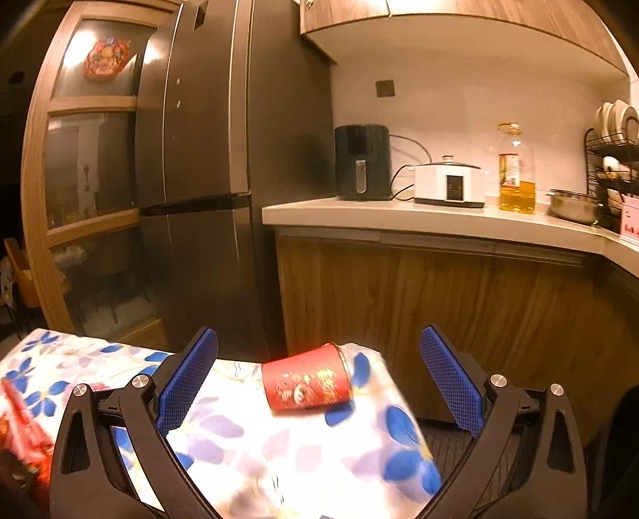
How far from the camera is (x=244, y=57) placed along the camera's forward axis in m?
0.518

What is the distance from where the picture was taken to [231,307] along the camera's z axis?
73.3 cm

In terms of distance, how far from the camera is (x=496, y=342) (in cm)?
51.6

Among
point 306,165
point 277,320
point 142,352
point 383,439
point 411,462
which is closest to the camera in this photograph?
point 411,462

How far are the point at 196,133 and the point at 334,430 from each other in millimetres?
780

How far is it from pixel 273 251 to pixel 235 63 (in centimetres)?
60.5

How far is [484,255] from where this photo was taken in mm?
491

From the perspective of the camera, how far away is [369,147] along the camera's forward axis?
2.803 feet

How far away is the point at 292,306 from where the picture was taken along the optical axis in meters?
0.794

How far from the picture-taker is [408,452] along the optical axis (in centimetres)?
15.4

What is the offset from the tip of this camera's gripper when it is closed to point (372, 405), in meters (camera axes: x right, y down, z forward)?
(0.056, 0.114, 0.094)

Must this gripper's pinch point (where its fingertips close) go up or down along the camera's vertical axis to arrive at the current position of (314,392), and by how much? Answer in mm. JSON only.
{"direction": "down", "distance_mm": 90}

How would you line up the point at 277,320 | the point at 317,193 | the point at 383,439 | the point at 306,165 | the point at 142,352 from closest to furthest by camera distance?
1. the point at 383,439
2. the point at 142,352
3. the point at 277,320
4. the point at 306,165
5. the point at 317,193

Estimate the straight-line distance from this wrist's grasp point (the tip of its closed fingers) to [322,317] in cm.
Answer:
63.5

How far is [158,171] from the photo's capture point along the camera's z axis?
744mm

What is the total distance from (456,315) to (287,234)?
0.527 m

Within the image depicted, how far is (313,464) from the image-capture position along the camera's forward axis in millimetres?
164

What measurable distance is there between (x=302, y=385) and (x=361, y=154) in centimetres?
84.4

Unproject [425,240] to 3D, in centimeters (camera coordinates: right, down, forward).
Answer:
(25.8, -5.0, 55.0)

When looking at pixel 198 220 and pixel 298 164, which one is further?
pixel 298 164

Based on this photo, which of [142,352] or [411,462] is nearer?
[411,462]

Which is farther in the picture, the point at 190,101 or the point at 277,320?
the point at 277,320

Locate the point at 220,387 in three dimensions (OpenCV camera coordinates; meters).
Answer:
(-0.116, 0.150, 0.249)

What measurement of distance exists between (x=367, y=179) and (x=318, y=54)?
70.1 centimetres

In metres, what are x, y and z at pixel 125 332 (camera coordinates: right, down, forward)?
(-1.022, 0.381, 0.976)

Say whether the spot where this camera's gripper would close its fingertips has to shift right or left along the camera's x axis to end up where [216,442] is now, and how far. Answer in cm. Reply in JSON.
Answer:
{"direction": "left", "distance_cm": 9.6}

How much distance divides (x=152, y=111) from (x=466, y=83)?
1.369m
